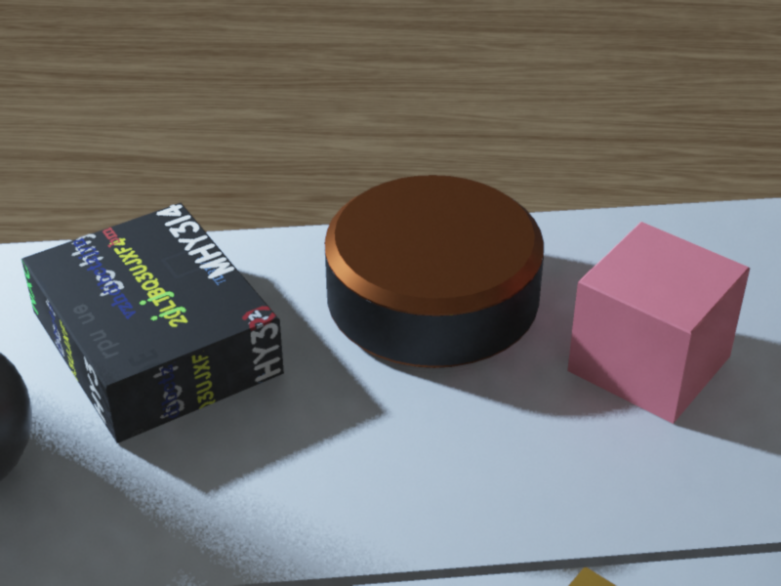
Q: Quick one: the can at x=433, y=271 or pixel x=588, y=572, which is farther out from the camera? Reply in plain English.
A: Of pixel x=588, y=572 and the can at x=433, y=271, the more remote from the camera is pixel x=588, y=572.
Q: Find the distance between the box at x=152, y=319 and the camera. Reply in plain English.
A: Seen from the camera, the box at x=152, y=319 lies at a depth of 18.8 inches.
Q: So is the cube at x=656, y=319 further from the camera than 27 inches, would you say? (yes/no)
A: no
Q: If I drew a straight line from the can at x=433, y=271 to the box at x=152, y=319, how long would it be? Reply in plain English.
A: The distance of the can at x=433, y=271 from the box at x=152, y=319 is about 4.1 inches.
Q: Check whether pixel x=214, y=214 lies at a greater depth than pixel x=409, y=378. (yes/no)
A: yes
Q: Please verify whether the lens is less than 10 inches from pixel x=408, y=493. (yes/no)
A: no
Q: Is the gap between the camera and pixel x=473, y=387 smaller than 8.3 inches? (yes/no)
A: no
